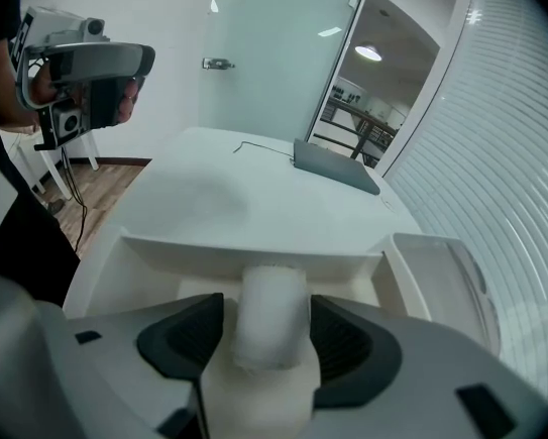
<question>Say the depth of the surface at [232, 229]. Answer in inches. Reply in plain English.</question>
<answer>The z-distance from the camera to the surface at [232, 229] is 6.8 in.</answer>
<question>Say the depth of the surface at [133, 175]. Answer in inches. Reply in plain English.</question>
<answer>The z-distance from the camera to the surface at [133, 175] is 49.1 in.</answer>
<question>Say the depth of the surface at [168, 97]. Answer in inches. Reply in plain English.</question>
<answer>The z-distance from the camera to the surface at [168, 97] is 33.0 in.</answer>
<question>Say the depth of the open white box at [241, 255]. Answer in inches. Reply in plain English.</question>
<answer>The z-distance from the camera to the open white box at [241, 255] is 3.9 in.</answer>
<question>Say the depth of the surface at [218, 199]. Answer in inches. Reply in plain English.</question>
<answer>The z-distance from the camera to the surface at [218, 199] is 7.8 in.</answer>
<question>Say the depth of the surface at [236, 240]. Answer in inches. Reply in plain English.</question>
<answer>The z-distance from the camera to the surface at [236, 240] is 6.4 in.</answer>
